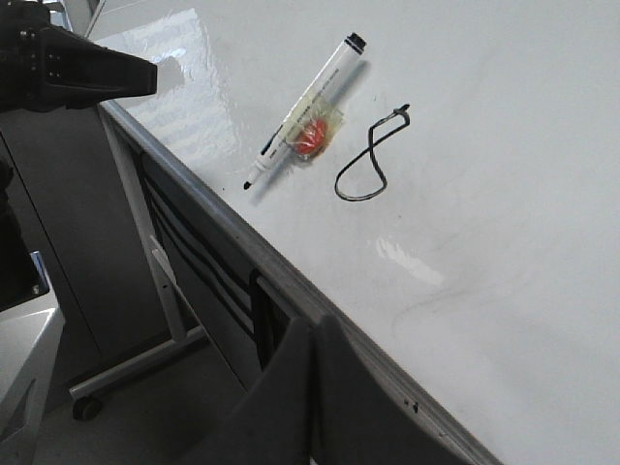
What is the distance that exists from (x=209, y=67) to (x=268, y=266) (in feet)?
0.865

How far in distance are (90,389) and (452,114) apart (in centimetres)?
133.4

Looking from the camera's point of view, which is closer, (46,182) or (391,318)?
(391,318)

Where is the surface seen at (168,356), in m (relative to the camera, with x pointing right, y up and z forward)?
(-0.431, -0.398, 1.410)

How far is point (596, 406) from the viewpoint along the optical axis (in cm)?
19.3

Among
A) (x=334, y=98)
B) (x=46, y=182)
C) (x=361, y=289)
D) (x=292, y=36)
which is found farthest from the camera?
(x=46, y=182)

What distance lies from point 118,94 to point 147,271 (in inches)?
37.84

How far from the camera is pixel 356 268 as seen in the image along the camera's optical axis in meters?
0.294

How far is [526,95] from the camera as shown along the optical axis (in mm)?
250

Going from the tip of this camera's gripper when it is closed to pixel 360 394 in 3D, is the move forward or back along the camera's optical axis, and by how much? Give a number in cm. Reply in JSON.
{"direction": "back", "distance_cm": 4.0}

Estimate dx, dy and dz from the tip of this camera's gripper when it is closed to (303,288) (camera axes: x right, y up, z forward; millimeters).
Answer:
(-7, -12, 199)

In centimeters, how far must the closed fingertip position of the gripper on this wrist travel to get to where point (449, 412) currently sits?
14.5

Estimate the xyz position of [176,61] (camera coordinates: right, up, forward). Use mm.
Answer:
(-160, 188, 558)

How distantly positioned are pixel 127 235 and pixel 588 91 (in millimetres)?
1068

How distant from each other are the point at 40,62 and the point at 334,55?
0.197m

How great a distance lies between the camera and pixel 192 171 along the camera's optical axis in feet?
1.527

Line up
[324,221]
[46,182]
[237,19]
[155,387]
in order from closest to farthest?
1. [324,221]
2. [237,19]
3. [46,182]
4. [155,387]

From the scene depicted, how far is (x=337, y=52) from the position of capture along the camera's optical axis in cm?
35.2

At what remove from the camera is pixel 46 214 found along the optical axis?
0.989 m

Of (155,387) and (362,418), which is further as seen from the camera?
(155,387)

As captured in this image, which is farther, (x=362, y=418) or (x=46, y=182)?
(x=46, y=182)

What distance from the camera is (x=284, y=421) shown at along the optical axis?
7.0 centimetres

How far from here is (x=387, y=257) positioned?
28.0 cm

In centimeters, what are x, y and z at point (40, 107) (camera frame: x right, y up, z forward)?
(-18.3, 7.7, 32.0)

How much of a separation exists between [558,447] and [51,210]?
1.028m

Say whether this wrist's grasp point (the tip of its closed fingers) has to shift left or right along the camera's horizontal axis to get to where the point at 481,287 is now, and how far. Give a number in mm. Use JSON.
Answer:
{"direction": "right", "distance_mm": 83}

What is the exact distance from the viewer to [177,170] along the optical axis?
1.589ft
